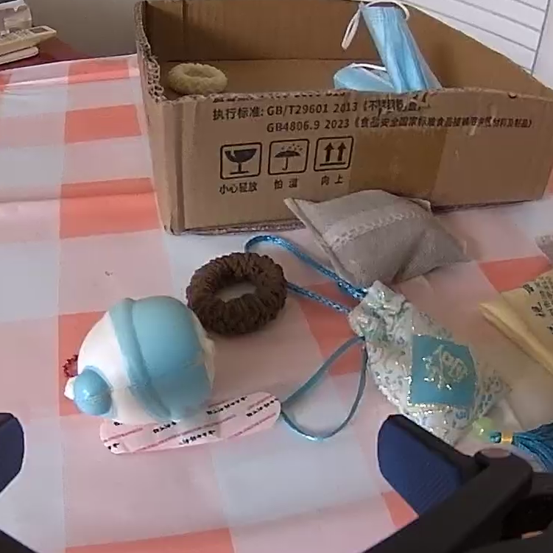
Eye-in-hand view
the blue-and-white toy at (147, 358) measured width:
0.047 metres
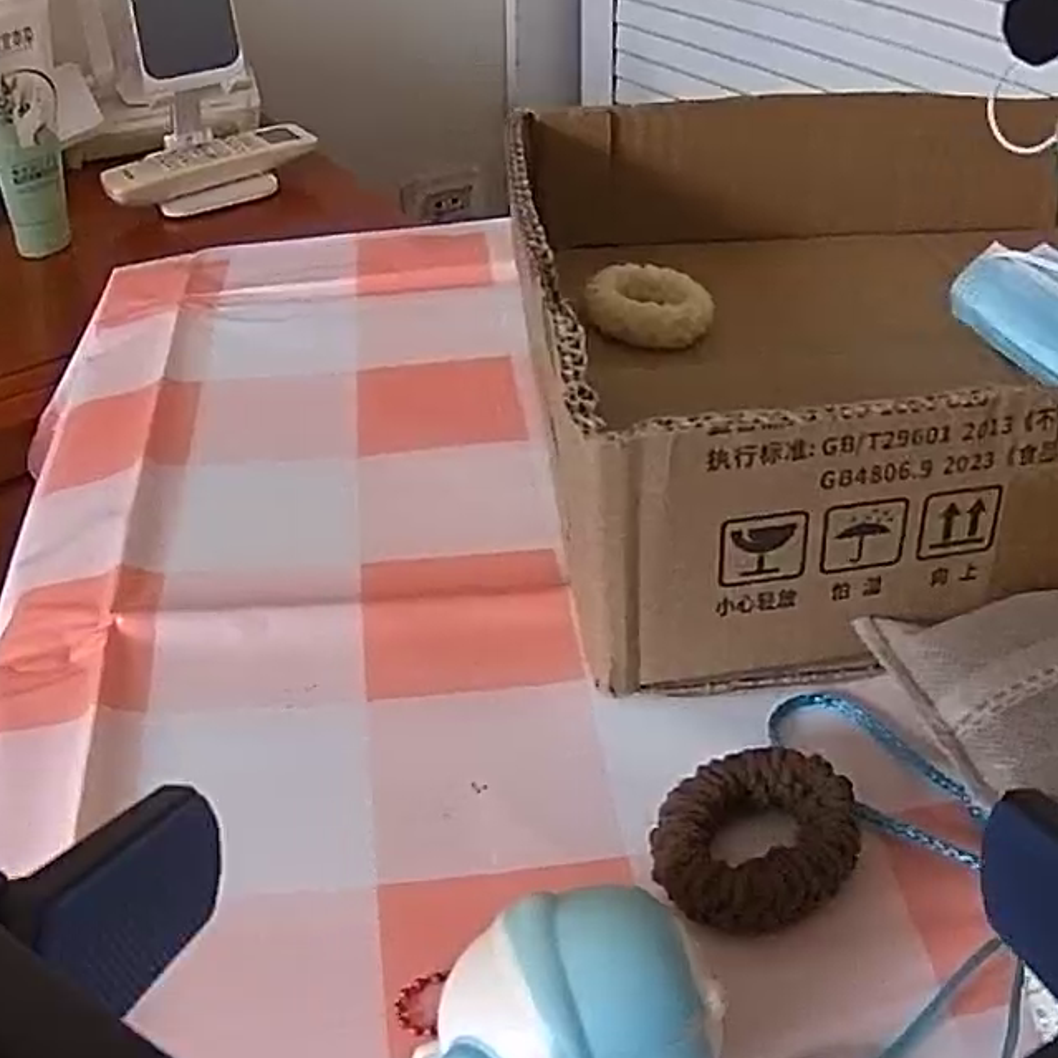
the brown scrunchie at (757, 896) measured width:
0.044 metres
